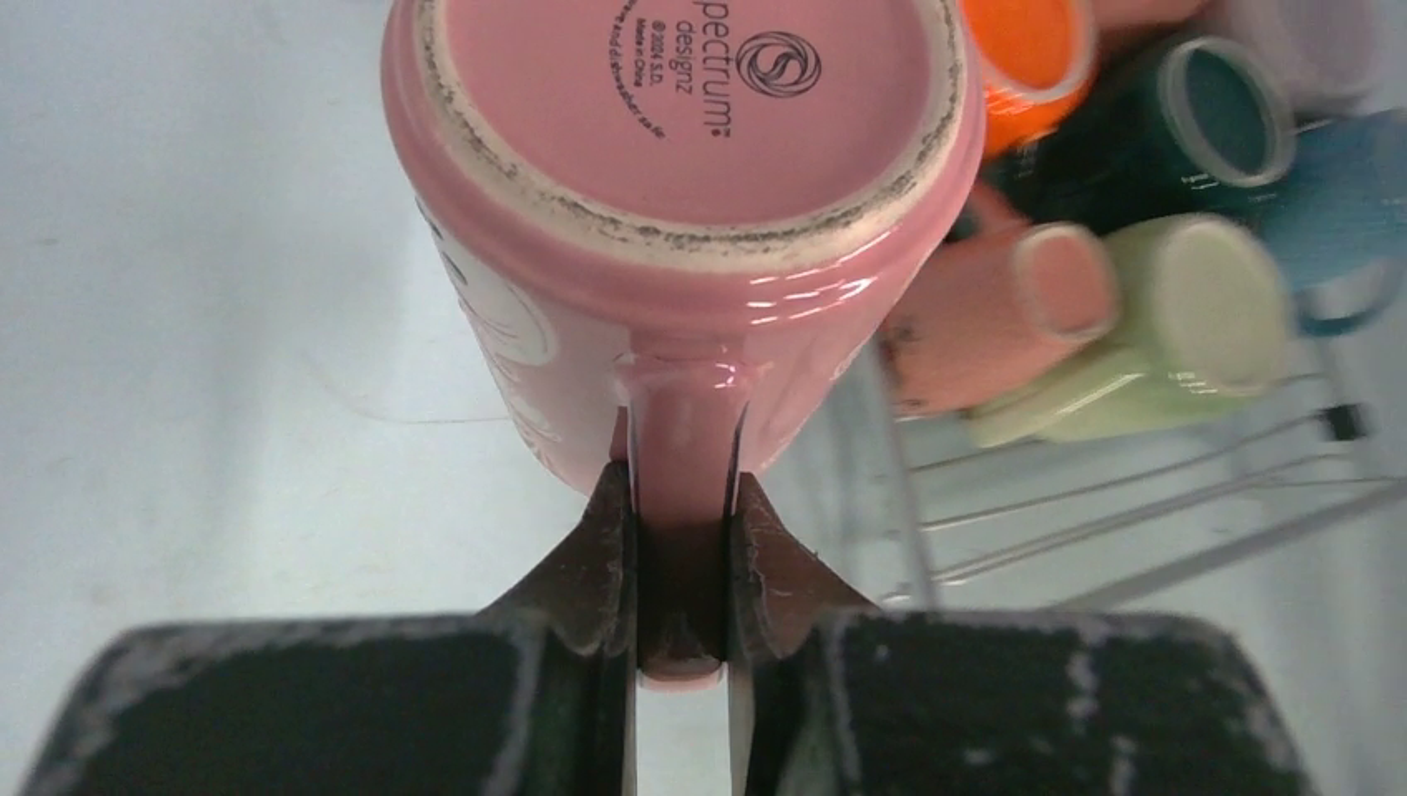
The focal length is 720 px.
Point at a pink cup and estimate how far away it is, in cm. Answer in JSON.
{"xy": [1009, 302], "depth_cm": 24.6}
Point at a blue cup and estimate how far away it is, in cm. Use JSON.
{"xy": [1331, 223], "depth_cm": 31.5}
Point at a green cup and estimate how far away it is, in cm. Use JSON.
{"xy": [1188, 357], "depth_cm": 26.2}
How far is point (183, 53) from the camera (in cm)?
28.7
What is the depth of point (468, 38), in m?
0.088
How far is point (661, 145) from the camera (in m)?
0.088
